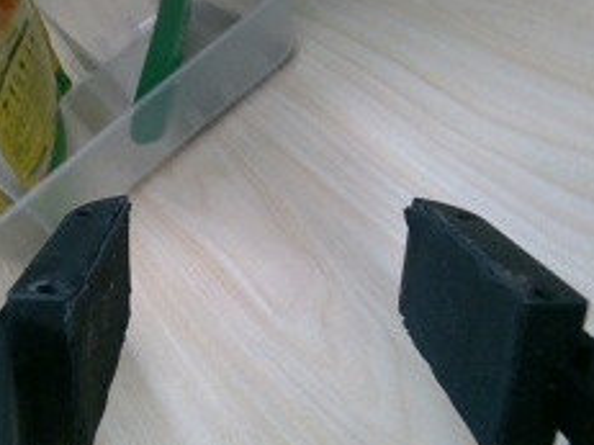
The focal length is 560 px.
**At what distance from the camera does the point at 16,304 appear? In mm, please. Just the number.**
66

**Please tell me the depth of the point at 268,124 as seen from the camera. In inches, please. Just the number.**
12.3

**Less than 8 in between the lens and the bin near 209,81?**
No.

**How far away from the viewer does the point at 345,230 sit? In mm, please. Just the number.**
264

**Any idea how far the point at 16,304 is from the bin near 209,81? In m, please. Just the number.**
0.246

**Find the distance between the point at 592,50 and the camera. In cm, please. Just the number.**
28.5

